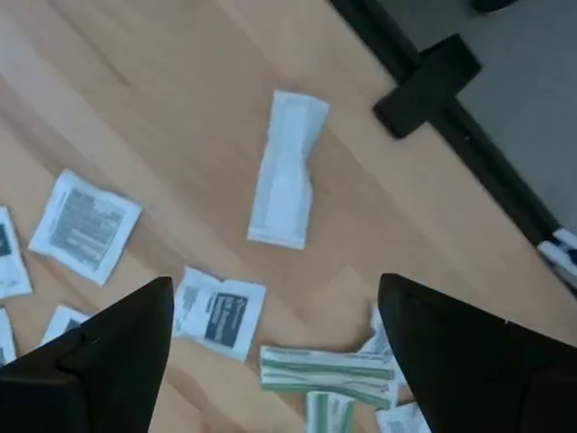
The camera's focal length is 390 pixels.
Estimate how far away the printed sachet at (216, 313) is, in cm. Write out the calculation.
Physical span ≈ 4.6 cm
Edge pixels: (208, 347), (225, 279)
Span in pixels = sqrt((225 - 208)^2 + (347 - 279)^2) = 70 px
Depth = focal length * physical span / span in pixels = 390 * 4.6 / 70 = 25.6 cm
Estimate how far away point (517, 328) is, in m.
0.071
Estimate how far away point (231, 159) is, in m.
0.229
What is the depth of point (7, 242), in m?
0.239
